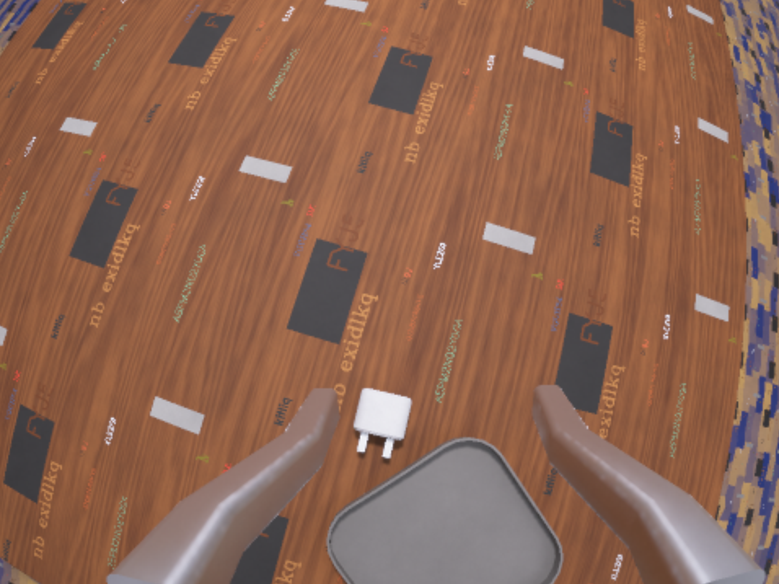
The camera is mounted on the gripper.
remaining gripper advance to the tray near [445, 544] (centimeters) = 20
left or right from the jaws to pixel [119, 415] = left
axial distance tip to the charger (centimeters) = 24
